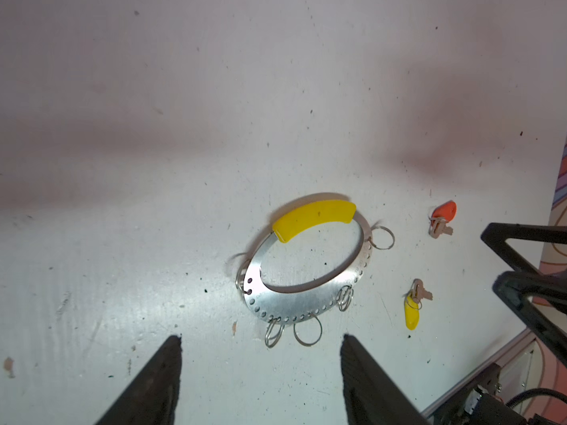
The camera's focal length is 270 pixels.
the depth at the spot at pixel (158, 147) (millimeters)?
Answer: 144
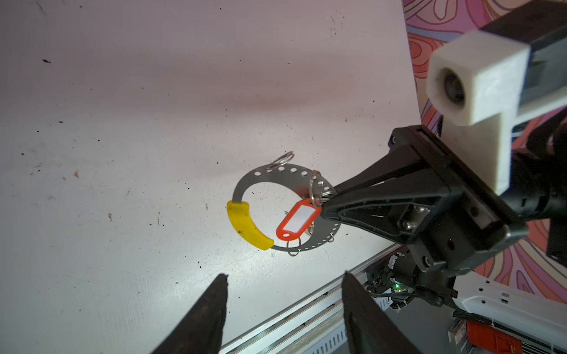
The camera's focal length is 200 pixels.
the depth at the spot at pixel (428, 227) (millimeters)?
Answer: 152
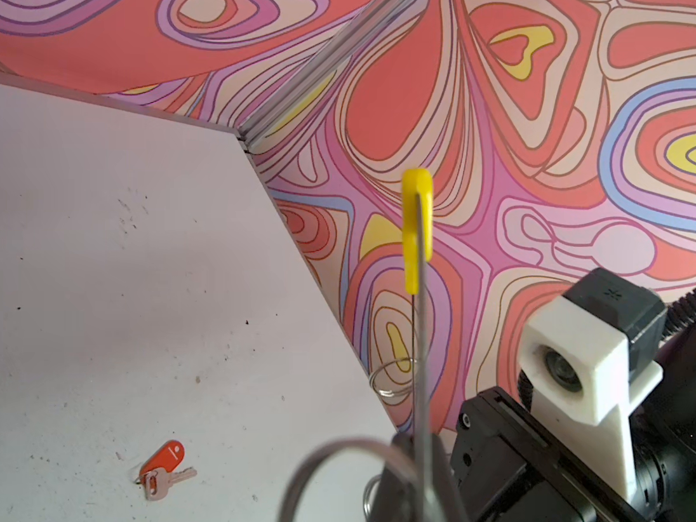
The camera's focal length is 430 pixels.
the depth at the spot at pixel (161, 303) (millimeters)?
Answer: 555
